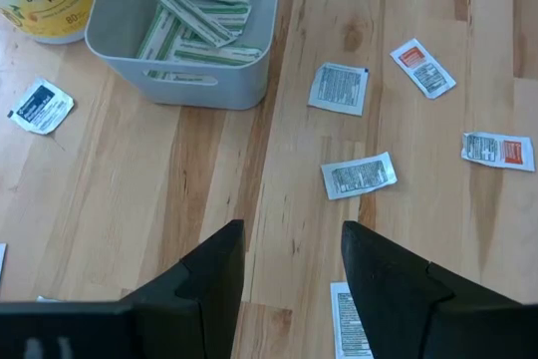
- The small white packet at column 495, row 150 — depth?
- 11.3 inches
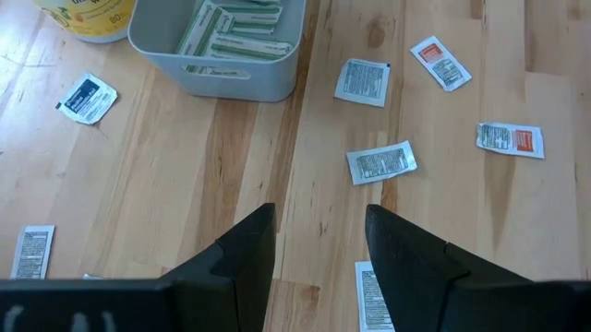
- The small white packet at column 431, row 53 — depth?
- 12.3 inches
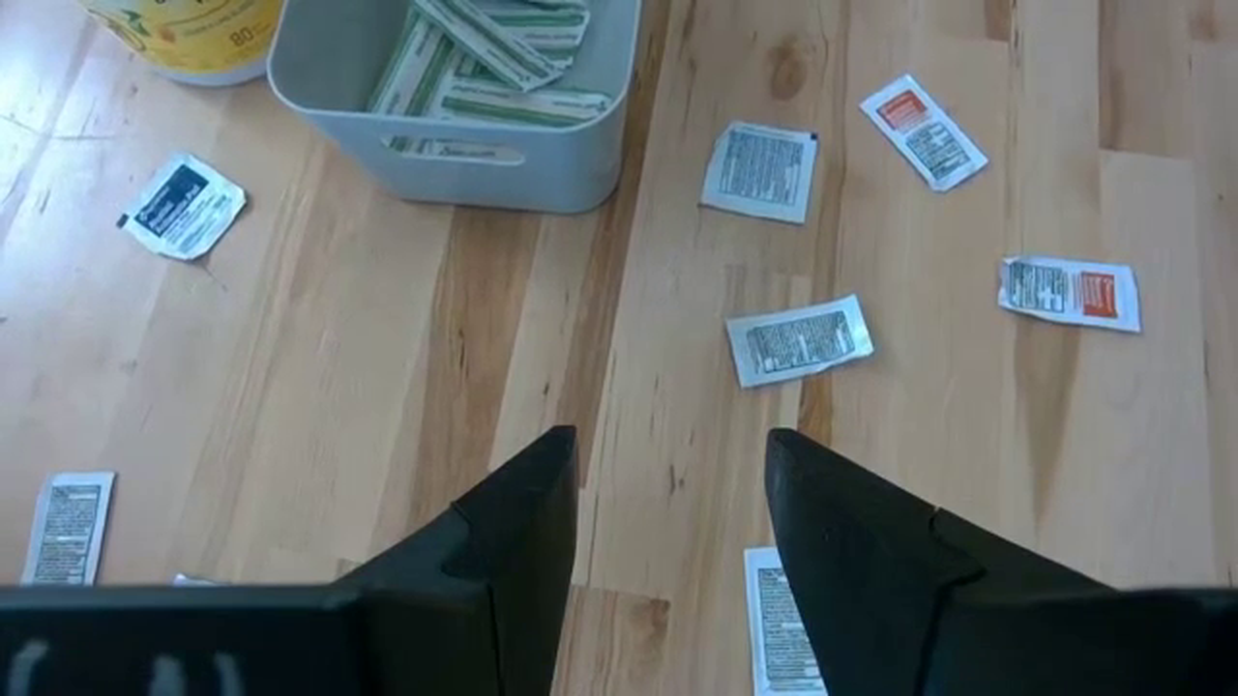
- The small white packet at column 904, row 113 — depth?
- 12.3 inches
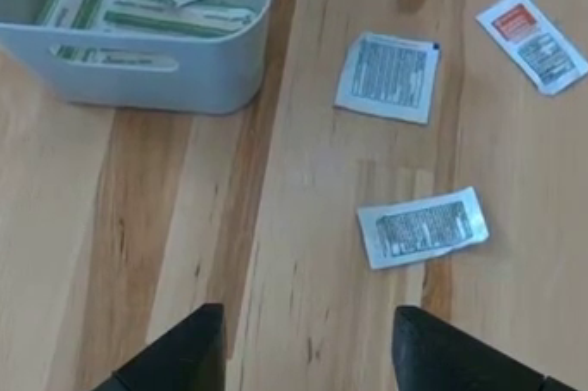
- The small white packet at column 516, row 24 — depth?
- 12.3 inches
